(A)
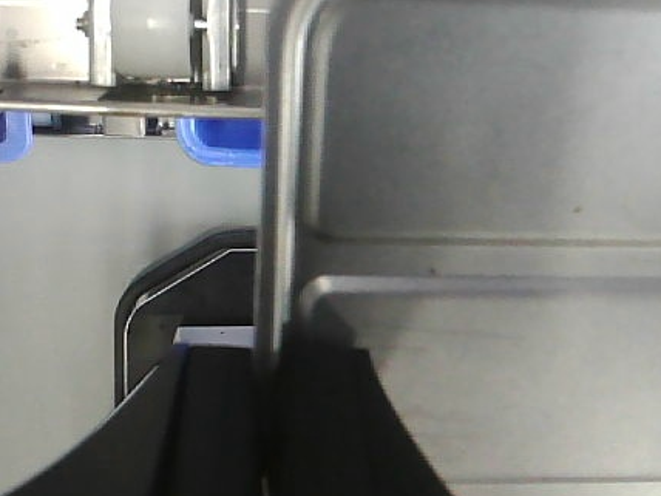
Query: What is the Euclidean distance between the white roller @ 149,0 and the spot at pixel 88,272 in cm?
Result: ~75 centimeters.
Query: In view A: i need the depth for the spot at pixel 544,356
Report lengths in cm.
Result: ~13 centimeters.
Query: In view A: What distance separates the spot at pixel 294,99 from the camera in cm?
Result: ~11 centimeters.
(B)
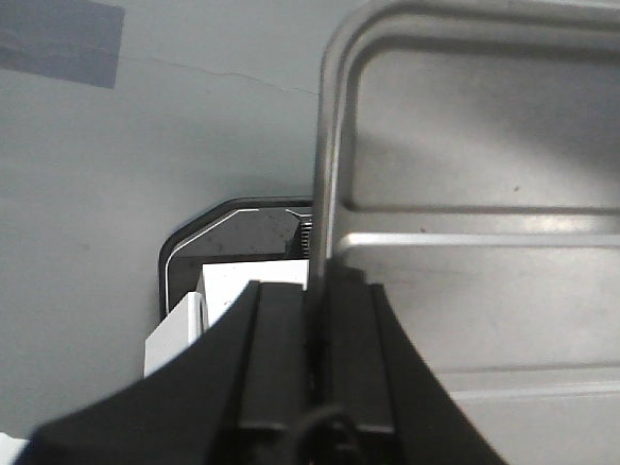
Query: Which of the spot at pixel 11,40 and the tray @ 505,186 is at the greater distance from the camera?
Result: The spot at pixel 11,40.
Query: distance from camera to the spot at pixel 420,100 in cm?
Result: ~15 centimeters.
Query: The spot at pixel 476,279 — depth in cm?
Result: ~17 centimeters.
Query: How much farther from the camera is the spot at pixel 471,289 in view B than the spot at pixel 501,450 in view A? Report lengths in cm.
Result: 4 centimeters.
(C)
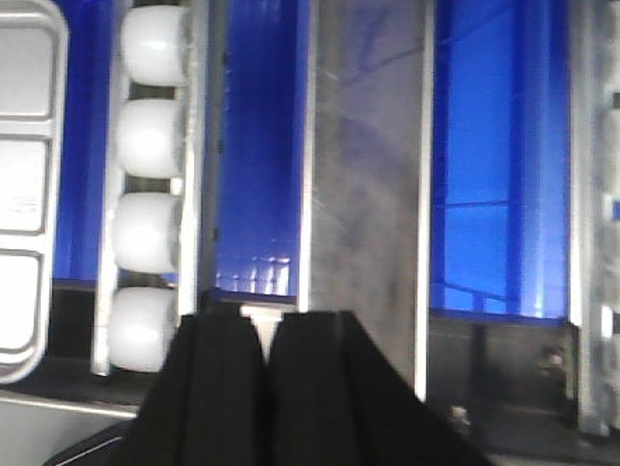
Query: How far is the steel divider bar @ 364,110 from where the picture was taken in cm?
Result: ~22 centimeters.
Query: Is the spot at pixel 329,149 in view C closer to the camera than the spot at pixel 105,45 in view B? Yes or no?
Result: Yes.
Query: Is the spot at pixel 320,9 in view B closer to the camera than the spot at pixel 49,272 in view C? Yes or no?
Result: No.
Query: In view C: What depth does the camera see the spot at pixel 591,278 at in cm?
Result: ~24 centimeters.
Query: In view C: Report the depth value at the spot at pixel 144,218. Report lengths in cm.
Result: ~24 centimeters.
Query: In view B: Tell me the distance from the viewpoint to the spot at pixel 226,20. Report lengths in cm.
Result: ~97 centimeters.
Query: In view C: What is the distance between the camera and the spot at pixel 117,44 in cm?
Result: ~25 centimeters.
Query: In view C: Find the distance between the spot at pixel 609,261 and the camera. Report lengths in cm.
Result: ~24 centimeters.
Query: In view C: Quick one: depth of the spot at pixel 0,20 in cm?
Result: ~24 centimeters.
